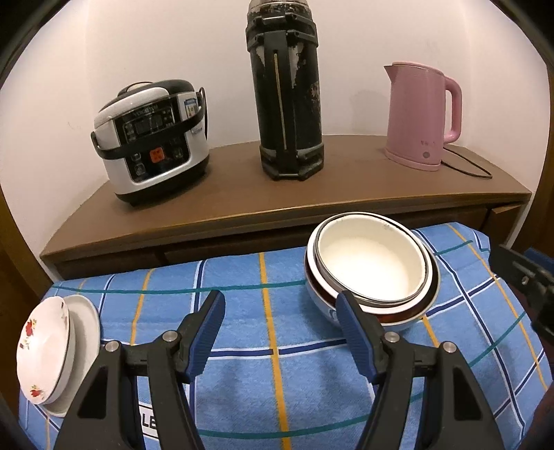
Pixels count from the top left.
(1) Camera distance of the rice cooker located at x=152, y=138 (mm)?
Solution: 253 millimetres.
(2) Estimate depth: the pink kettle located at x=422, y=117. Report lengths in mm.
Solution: 302 millimetres.
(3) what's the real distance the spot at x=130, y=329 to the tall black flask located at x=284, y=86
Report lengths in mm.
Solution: 357 millimetres.
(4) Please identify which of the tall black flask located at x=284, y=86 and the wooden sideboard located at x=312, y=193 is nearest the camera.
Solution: The tall black flask.
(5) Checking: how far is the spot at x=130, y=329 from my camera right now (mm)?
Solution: 186 millimetres.
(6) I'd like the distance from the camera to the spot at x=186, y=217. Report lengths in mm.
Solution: 275 millimetres.
